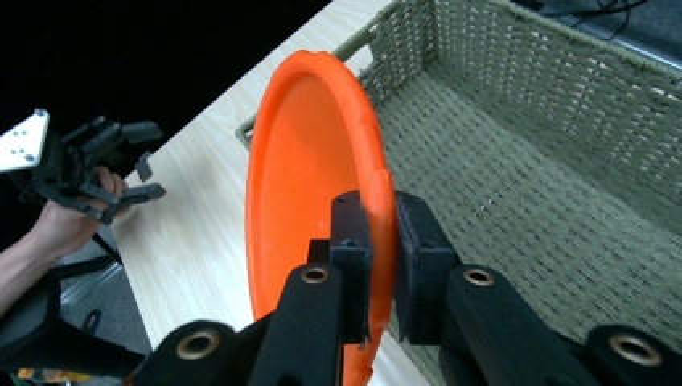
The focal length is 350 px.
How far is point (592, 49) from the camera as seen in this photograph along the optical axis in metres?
0.27

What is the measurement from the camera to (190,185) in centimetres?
51.4

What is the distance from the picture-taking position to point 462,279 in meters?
0.07

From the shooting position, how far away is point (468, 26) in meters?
0.36

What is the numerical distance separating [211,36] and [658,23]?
1463mm

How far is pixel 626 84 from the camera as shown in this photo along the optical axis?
0.26m

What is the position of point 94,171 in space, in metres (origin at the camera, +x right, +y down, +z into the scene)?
(-0.305, -0.027, 0.429)

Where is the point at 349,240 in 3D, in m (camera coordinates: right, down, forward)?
(0.002, 0.010, 0.076)

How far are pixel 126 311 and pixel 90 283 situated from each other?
0.24 metres

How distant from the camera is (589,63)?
0.907ft

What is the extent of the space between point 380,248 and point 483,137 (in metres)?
0.34

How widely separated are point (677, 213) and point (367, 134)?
0.35 meters

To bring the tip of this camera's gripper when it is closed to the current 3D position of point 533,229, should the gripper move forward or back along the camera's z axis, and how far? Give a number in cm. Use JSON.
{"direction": "forward", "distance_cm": 21.6}

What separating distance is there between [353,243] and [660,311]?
32.7 cm

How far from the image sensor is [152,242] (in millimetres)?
492

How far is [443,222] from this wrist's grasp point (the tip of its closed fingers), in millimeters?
266

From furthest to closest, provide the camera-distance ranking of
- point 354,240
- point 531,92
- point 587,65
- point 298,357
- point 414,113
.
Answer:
point 414,113 → point 531,92 → point 587,65 → point 354,240 → point 298,357

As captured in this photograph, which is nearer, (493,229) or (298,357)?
(298,357)

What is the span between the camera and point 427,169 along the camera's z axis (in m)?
0.39

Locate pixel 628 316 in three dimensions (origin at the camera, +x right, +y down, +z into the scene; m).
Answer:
(0.230, 0.099, 0.278)

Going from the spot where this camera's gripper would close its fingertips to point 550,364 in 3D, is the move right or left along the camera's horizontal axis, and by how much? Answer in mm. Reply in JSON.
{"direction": "right", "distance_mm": 19}

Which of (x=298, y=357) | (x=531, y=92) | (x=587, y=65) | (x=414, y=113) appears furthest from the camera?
(x=414, y=113)

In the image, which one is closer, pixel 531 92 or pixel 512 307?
pixel 512 307

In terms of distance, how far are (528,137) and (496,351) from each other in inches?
14.59

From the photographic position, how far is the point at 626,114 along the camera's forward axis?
0.28 meters

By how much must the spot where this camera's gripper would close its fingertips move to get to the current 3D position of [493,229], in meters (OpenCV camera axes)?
(0.140, 0.029, 0.228)

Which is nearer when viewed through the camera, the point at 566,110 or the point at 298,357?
the point at 298,357
